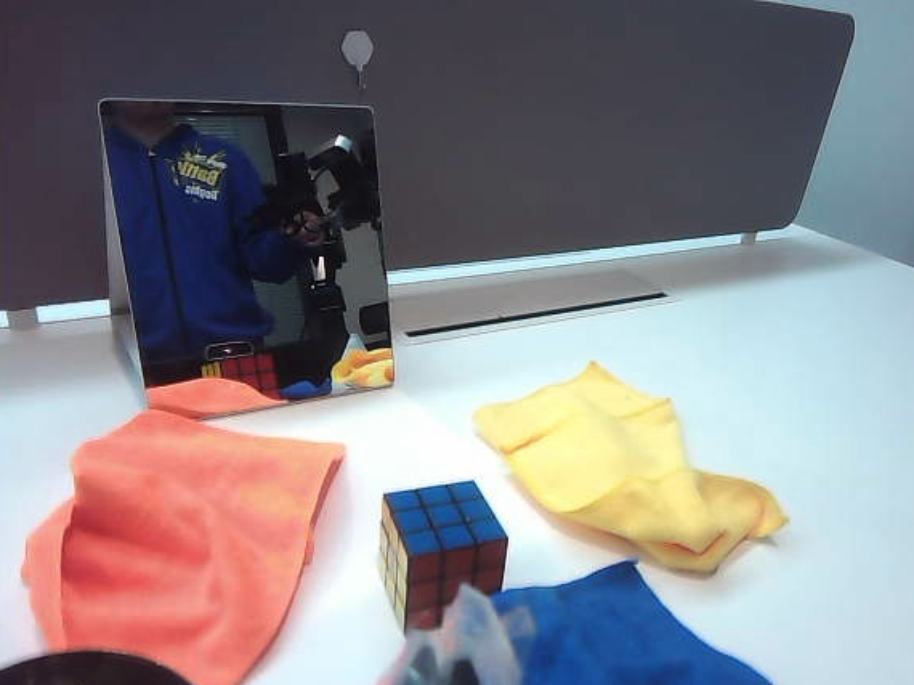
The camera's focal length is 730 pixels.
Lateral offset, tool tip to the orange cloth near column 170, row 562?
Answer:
Left by 183 millimeters
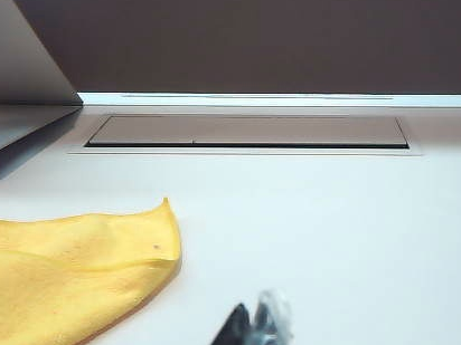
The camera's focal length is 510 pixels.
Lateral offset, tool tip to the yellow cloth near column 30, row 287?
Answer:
Left by 172 millimeters
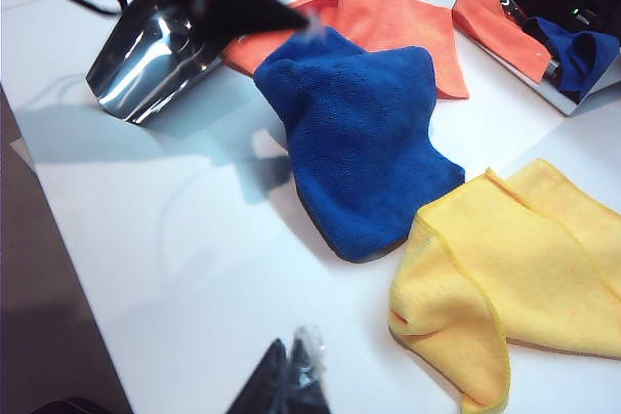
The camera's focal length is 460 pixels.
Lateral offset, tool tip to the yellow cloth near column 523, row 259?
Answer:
Right by 149 millimeters
